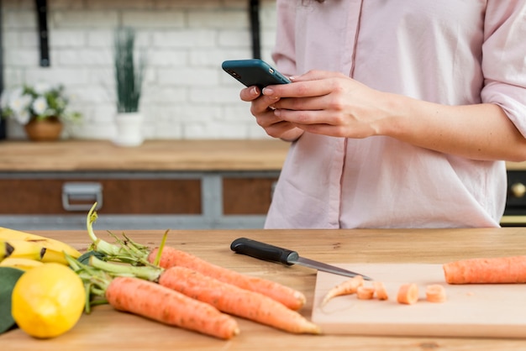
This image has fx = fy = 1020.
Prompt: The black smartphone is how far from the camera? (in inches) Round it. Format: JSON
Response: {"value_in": 47}

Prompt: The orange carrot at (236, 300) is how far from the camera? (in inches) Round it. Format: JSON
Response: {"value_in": 40}

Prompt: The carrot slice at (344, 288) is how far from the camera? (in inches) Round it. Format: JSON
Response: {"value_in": 41}

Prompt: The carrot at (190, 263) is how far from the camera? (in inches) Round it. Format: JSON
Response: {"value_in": 44}

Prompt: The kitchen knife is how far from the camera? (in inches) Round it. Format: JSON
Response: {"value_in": 45}

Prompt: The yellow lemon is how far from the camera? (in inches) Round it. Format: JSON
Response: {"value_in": 38}

